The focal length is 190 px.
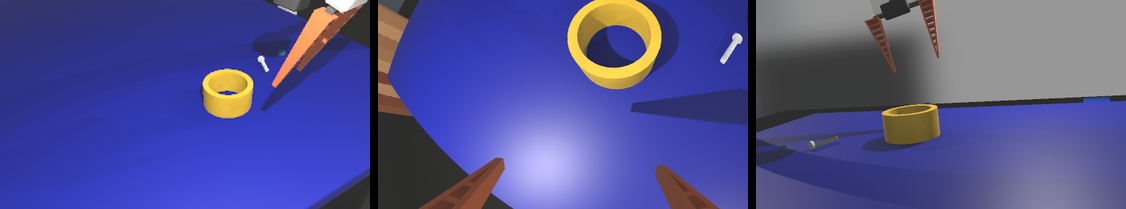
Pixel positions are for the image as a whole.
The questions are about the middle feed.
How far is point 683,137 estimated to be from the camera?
0.584 ft

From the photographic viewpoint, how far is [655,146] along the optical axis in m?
0.188

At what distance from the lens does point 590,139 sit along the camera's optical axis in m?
0.214

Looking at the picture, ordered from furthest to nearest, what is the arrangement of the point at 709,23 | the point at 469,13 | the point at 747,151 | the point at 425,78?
the point at 425,78
the point at 469,13
the point at 709,23
the point at 747,151

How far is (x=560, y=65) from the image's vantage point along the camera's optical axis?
238 millimetres

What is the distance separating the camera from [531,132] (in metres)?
0.239

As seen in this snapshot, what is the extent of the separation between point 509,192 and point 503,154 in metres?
0.056

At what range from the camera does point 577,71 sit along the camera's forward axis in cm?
22.9

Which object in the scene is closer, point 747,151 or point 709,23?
point 747,151

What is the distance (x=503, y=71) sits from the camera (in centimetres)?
26.7

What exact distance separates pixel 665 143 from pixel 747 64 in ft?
0.531

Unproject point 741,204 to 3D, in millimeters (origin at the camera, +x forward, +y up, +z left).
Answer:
(135, -137, -224)

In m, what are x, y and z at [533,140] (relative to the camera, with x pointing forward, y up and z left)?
(0.237, -0.047, 0.038)

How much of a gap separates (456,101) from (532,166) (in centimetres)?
18.3

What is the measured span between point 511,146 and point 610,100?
0.146 m

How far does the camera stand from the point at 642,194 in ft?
0.607

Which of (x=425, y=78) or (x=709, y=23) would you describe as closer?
(x=709, y=23)
